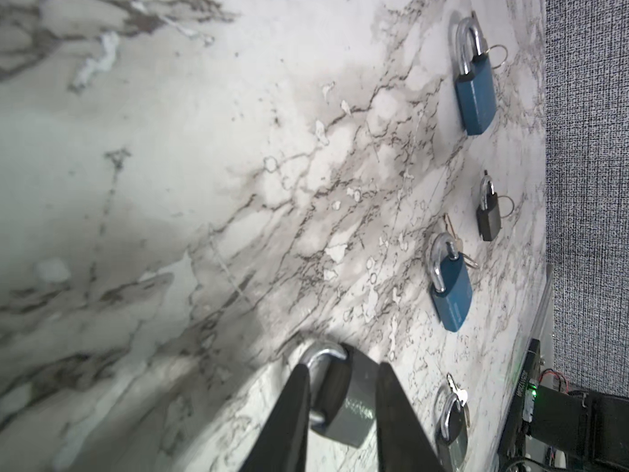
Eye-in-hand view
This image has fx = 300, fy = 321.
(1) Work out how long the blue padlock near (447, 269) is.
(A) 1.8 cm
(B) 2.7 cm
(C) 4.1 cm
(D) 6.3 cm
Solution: D
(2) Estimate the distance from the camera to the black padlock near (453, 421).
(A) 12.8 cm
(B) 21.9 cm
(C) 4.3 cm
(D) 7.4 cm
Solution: B
